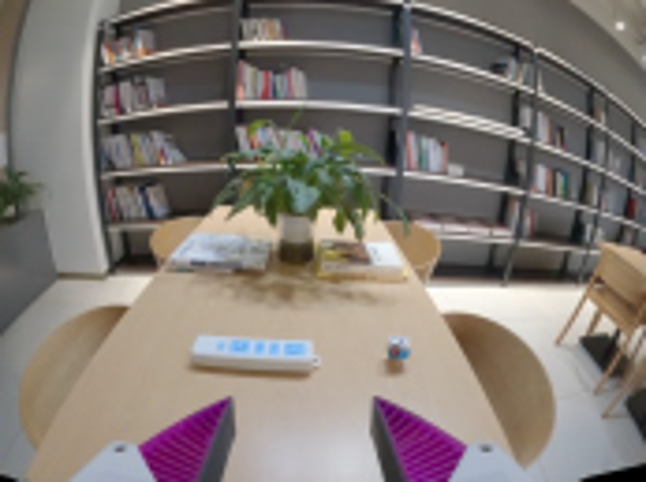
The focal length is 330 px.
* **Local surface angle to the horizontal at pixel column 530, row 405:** 65°
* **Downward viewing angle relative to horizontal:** 21°
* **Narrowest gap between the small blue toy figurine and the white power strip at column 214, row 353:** 112 millimetres
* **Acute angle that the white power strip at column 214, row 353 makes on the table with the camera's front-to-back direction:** 86°
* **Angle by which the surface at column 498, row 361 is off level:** 66°
